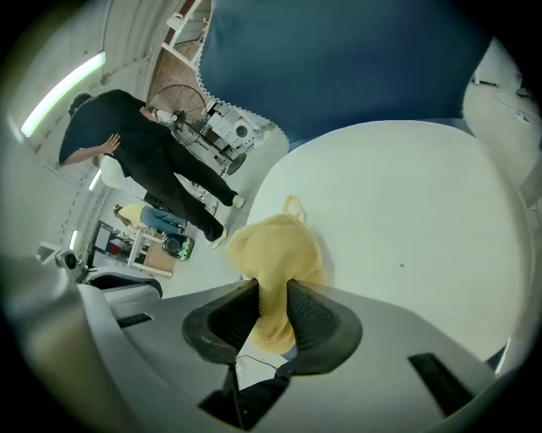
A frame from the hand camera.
[request] How far is the point at (384, 241) from where the picture was taken in mm?
[reply] The depth at the point at (384, 241) is 107 millimetres.
[request] what depth is the point at (218, 253) at
[mm]
[reply] Along the camera's viewing axis, the point at (218, 253) is 1108 millimetres out.
[request] Depth reading at the point at (344, 168) in mm?
[reply] The point at (344, 168) appears at a camera distance of 160 millimetres.
[request] Estimate how far from the lens the point at (232, 199) is. [mm]
[reply] The point at (232, 199) appears at a camera distance of 1107 millimetres.
[request] How far is the point at (317, 201) from where the picture was taken in mm?
[reply] Measured from the camera, the point at (317, 201) is 170 millimetres away.
